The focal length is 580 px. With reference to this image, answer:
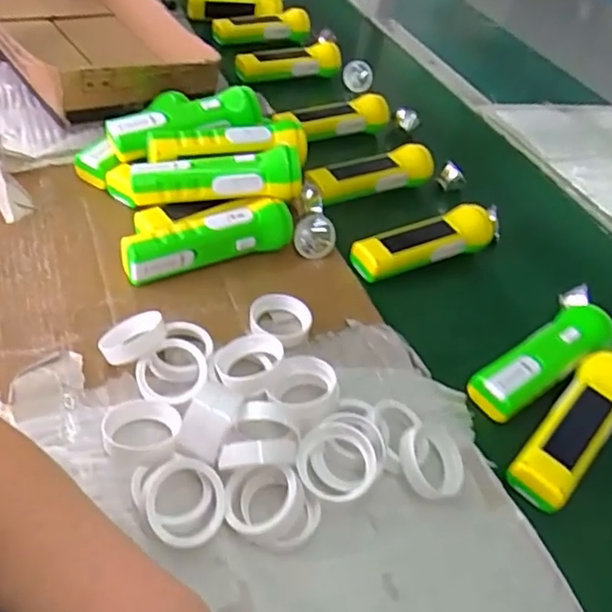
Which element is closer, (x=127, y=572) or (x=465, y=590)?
(x=127, y=572)

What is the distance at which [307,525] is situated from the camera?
1.237ft

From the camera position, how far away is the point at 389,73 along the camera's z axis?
1.126 m

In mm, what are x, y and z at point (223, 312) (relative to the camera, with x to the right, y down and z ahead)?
(-76, 6, 524)

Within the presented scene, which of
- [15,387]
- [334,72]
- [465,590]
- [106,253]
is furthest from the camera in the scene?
[334,72]

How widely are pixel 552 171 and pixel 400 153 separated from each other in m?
0.213

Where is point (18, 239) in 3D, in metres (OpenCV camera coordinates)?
(-0.267, -0.062, 0.524)

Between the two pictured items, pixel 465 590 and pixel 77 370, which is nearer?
pixel 465 590

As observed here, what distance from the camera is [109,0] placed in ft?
2.629

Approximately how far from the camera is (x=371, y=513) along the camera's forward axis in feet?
1.316

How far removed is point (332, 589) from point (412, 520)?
7.4 centimetres

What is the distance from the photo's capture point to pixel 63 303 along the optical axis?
19.15 inches

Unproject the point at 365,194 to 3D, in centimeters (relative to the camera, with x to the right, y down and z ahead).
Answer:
(6.6, -12.6, 65.4)

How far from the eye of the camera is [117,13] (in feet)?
2.649

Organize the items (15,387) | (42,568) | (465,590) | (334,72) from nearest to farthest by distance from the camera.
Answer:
(42,568) < (465,590) < (15,387) < (334,72)

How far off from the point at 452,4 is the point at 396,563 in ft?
3.199

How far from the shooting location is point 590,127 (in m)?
0.807

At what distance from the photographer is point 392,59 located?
109.6 centimetres

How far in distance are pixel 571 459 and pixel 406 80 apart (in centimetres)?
89.0

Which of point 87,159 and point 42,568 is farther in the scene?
point 87,159

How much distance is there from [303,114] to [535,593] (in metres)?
0.560

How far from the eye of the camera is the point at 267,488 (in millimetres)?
404

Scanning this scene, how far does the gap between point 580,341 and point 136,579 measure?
40.9cm
